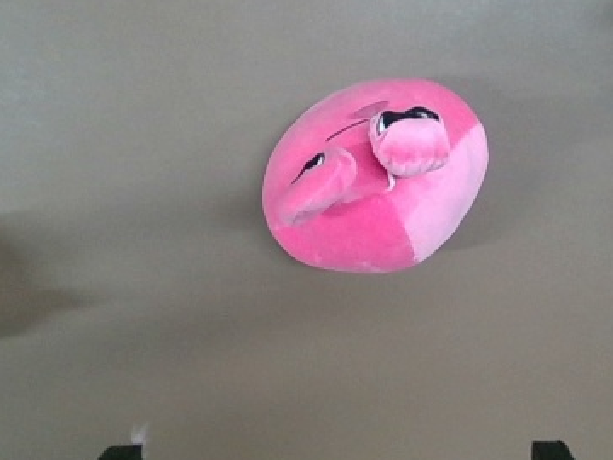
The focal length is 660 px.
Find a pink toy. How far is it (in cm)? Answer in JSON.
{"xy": [375, 174], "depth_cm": 45.0}
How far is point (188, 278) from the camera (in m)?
0.632
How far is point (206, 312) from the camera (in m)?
0.640
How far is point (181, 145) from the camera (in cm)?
60.5
